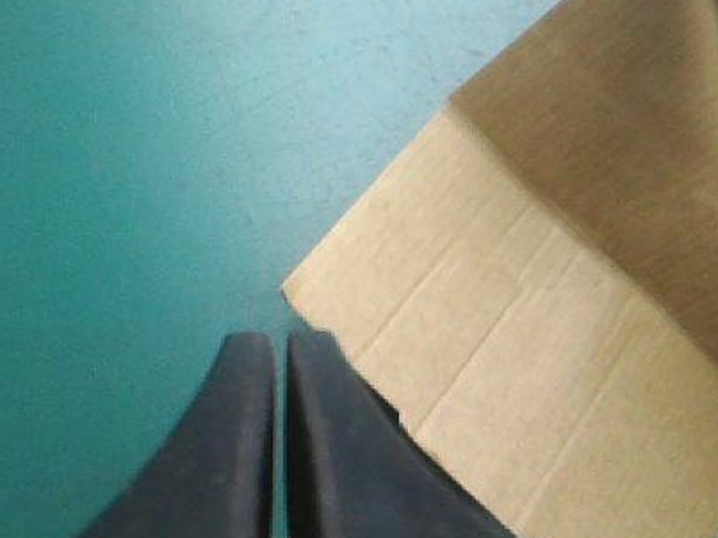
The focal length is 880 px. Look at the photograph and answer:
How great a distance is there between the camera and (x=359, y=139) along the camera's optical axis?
0.39 m

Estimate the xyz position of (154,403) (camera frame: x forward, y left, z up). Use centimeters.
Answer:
(35.8, 8.2, -5.4)

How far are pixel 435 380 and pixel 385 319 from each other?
0.098 ft

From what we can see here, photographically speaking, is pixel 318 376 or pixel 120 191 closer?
pixel 318 376

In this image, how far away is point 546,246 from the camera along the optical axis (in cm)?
37.2

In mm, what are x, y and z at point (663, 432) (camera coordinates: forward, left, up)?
(363, -115, -61)

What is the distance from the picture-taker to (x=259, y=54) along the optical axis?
390mm

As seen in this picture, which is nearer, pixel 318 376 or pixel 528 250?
pixel 318 376

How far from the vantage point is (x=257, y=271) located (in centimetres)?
37.0

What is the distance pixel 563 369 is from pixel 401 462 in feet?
0.94

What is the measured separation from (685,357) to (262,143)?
19.1 cm

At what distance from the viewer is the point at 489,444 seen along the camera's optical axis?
352 mm

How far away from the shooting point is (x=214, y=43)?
15.33 inches

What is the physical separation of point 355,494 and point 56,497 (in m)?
0.30

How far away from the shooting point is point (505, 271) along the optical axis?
36.8 centimetres

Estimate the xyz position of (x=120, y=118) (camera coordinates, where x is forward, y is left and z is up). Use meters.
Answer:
(0.381, 0.106, 0.067)

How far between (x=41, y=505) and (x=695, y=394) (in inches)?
10.12

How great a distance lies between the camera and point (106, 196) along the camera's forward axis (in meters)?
0.37

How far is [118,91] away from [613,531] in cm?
26.8

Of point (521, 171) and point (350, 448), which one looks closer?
point (350, 448)

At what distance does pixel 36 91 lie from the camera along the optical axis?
0.38m
